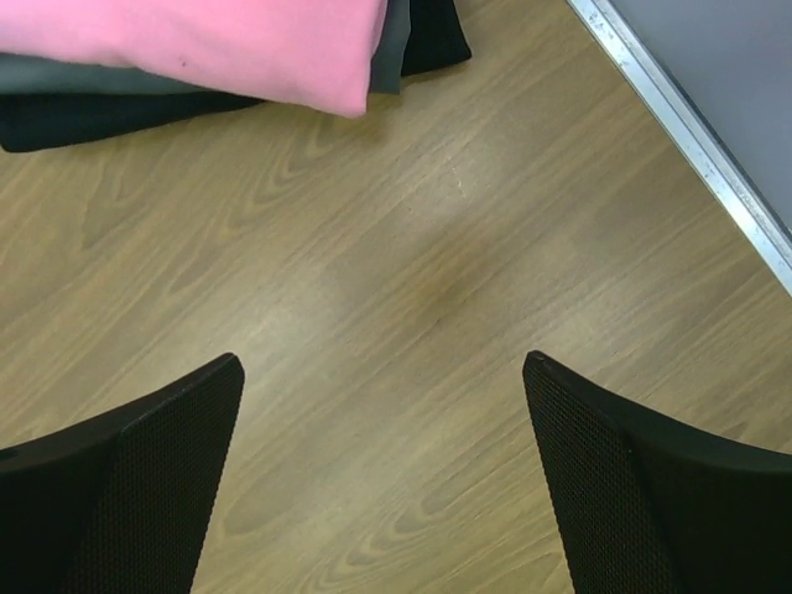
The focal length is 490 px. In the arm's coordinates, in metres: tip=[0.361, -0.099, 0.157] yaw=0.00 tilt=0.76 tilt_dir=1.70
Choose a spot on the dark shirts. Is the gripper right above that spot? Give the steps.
Dark shirts: at (87, 121)
Spot straight below the gripper: (416, 304)
Gap right in the image ≈ -0.176 m
Gap up in the image ≈ 0.103 m
Image right, in the arm's axes = (cos(yaw), sin(yaw)) = (cos(0.00), sin(0.00)) = (1.000, 0.000)
Image up, in the arm's axes = (-sin(yaw), cos(yaw)) = (0.000, 1.000)
Move = gap right × image right + gap up × image up = -0.176 × (1.000, 0.000) + 0.103 × (0.000, 1.000) = (-0.176, 0.103) m
Target = tip + move = (0.361, -0.099) + (-0.176, 0.103) = (0.185, 0.004) m
Length of the move = √((-0.176)² + 0.103²) = 0.204 m
Lined up (within 0.02 m)? 0.204 ≥ 0.02, so no
